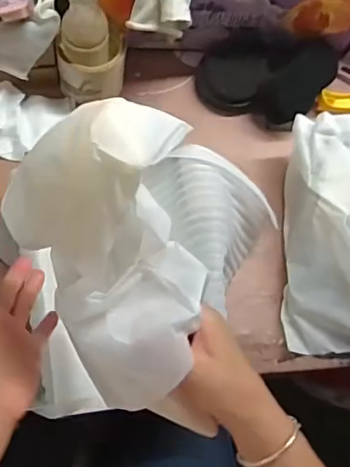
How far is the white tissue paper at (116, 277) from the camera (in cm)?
35.1
